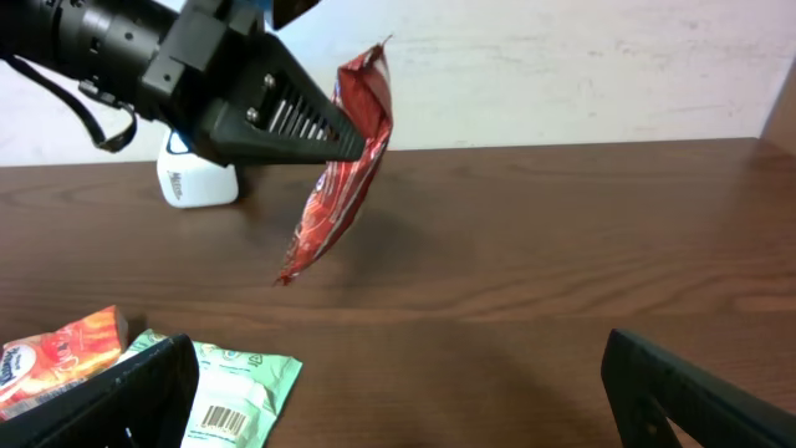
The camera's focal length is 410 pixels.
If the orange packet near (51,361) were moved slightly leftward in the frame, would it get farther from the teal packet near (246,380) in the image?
Yes
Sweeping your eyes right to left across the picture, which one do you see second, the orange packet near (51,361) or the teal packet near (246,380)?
The orange packet
